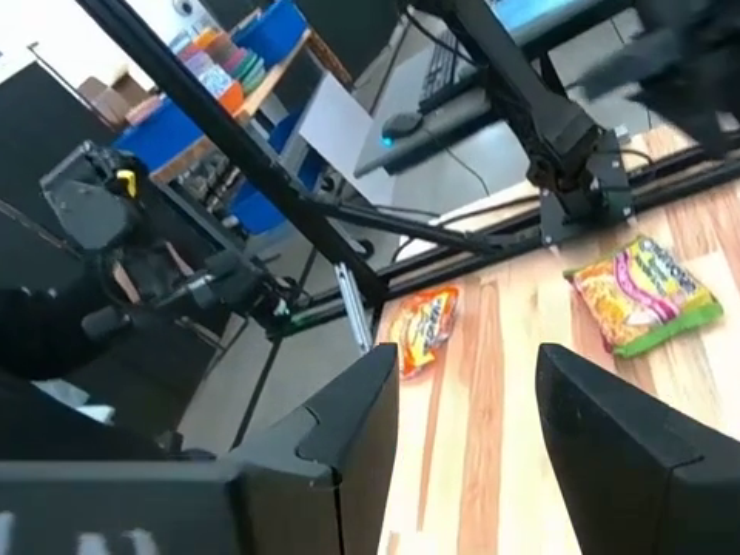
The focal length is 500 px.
### Compared to point column 492, row 393, how much farther from the lens is point column 141, row 401, in centimetres? Answer in a sentence.
It's 224.3 centimeters farther away.

### Which is nearer to us in this shot, point column 329, row 170 or point column 512, row 353? Answer in a sentence.
I'd say point column 512, row 353.

### For this image, is point column 655, row 158 less than 100 centimeters away from the camera?
Yes

### Along the viewing direction, how far away is point column 578, row 173, in centimetres? Tell me briefly.
Maybe 63.9 centimeters.

### Estimate depth: point column 316, row 74. Answer in centimetres. Tell me briefly.
About 345.0 centimeters from the camera.

### How far does point column 655, row 158 sit from point column 141, row 401, in centimetres? Tell me briefly.
284.4 centimeters or so.

